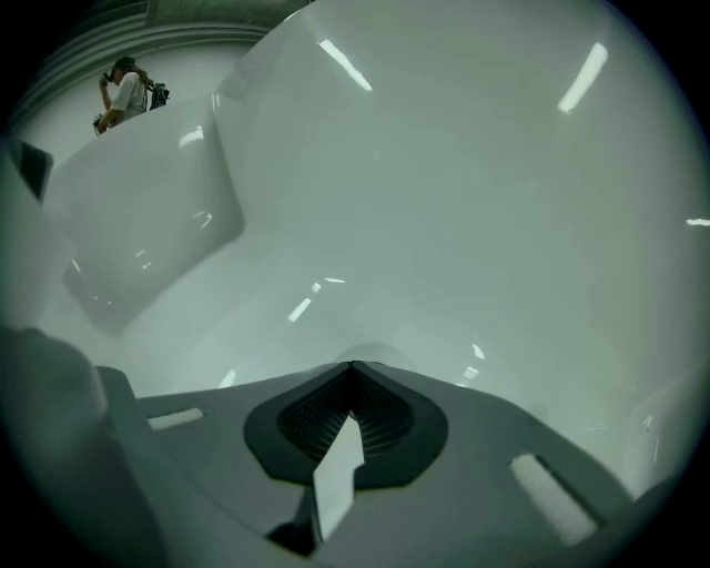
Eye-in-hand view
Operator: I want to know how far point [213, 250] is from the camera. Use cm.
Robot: 36.6 cm.
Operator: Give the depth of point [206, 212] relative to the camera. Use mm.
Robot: 354 mm.
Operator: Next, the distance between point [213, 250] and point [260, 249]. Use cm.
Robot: 13.9 cm.
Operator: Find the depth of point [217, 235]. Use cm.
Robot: 37.4 cm.
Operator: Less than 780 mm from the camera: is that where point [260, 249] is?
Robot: Yep.
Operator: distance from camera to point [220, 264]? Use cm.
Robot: 37.0 cm.
